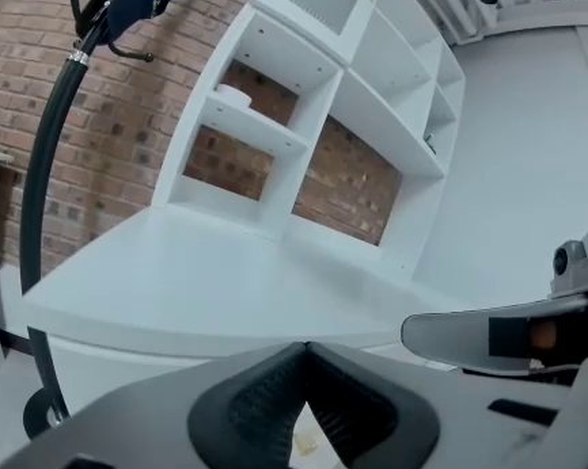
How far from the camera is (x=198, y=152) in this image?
637 millimetres

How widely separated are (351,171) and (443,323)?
37.08 inches

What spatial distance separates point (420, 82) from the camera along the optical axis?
68.6 cm

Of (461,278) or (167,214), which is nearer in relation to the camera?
(167,214)

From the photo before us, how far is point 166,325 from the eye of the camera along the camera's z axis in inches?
3.65

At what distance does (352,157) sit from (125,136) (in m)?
0.912

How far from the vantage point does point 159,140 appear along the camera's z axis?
1.881 ft

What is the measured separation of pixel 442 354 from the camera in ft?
0.287

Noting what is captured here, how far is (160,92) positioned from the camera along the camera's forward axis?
53.1 cm

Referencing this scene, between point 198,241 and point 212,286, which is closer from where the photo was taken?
point 212,286

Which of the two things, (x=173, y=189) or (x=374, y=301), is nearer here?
(x=374, y=301)

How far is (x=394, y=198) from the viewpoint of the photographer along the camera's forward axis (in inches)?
44.86

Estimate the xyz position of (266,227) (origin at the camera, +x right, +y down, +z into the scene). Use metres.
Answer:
(-0.075, -0.021, 0.563)

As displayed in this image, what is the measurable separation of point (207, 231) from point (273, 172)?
0.371 m

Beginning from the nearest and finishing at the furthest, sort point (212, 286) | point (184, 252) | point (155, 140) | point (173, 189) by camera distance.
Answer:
point (212, 286)
point (184, 252)
point (173, 189)
point (155, 140)

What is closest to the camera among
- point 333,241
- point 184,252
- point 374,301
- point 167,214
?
point 184,252

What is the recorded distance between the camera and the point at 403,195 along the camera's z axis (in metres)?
1.000

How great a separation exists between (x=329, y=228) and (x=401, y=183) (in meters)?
0.528

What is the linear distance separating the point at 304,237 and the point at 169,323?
2.363 feet

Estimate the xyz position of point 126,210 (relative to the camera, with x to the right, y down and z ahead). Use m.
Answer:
(-0.550, -0.081, 0.574)

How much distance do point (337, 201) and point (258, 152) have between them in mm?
426

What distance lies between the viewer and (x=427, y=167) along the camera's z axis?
0.829 meters

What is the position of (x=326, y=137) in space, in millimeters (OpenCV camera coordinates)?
(139, -423, 840)
